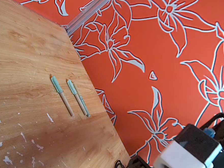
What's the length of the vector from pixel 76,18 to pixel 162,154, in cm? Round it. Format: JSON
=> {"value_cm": 88}
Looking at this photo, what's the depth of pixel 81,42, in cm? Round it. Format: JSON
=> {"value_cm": 94}
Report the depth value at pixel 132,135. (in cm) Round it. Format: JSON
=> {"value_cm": 84}
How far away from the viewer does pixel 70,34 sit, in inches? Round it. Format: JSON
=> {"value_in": 37}
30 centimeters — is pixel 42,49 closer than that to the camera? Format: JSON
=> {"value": false}
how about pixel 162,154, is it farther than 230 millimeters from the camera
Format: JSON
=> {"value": false}
